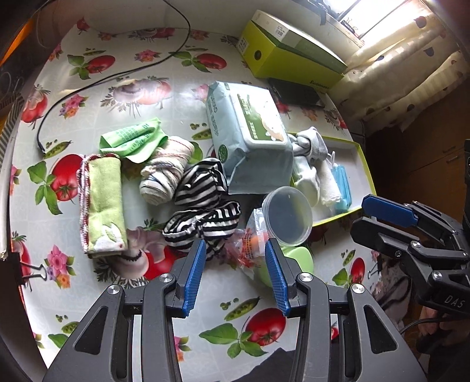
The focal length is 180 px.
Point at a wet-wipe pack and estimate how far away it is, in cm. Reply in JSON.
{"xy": [252, 143], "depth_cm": 19.9}
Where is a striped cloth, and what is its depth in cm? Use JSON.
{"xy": [211, 219], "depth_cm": 20.2}
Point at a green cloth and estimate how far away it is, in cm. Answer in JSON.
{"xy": [136, 142], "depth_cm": 19.7}
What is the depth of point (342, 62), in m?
0.312
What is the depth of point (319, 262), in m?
0.275
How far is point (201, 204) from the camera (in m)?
0.209
